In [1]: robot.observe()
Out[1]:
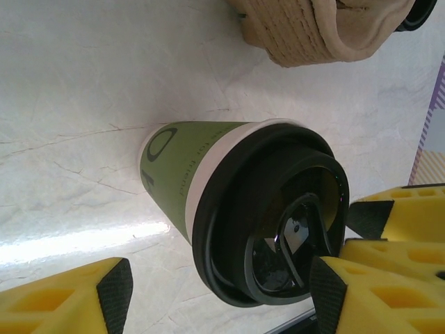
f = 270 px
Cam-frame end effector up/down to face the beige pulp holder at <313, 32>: up
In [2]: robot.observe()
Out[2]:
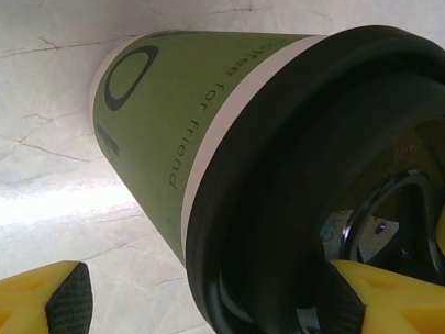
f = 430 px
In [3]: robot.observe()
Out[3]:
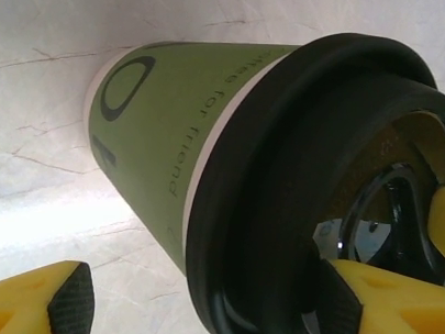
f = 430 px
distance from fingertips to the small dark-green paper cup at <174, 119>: 0.04 metres
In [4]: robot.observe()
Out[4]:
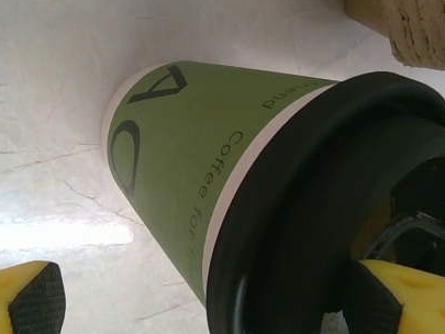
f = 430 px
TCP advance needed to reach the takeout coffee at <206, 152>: 0.03 metres
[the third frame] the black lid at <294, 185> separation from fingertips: 0.03 metres
